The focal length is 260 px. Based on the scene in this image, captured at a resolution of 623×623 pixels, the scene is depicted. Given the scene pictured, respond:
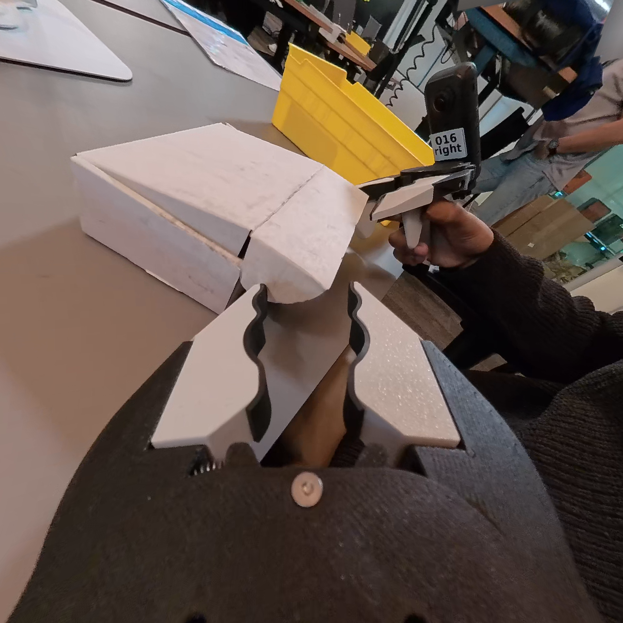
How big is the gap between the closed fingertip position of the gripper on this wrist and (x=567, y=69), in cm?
174.6

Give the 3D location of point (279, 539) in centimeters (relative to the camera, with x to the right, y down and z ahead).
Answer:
(-0.5, 3.8, 4.4)

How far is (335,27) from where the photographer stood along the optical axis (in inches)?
98.64

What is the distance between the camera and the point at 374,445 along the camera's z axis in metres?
0.061

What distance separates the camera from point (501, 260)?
32.9 centimetres

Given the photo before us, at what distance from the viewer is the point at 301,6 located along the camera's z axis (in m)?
1.957

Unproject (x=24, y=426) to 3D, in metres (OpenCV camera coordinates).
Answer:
(-0.122, 0.049, 0.111)

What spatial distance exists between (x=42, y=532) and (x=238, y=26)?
3391 millimetres

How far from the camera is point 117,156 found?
0.149m

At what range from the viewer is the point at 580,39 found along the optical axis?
1023 millimetres

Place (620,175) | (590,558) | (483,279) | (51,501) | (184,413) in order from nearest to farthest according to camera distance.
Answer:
(184,413), (51,501), (590,558), (483,279), (620,175)

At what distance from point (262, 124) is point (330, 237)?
36.8 centimetres

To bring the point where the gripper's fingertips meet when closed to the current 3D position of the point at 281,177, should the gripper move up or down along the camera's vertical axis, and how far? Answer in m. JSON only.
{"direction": "up", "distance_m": 0.087}

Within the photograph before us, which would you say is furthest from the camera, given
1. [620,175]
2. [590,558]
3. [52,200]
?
[620,175]

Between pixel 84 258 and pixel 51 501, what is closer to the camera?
pixel 51 501

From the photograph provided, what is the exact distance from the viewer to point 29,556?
94mm

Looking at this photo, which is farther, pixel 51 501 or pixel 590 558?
pixel 590 558

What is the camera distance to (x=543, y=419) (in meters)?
0.207

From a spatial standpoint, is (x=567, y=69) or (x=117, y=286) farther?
(x=567, y=69)

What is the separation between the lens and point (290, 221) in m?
0.164

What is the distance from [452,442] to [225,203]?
15.3 centimetres

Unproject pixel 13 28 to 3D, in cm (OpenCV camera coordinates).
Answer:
(-27.9, -26.4, 24.4)

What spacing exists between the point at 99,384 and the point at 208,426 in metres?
0.106

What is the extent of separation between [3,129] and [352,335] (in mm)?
284

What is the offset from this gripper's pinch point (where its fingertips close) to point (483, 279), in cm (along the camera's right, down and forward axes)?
(22.6, -2.8, 19.1)

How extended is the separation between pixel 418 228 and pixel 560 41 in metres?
1.552

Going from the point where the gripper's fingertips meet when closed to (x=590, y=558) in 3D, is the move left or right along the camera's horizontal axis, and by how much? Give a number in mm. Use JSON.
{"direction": "right", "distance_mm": 146}
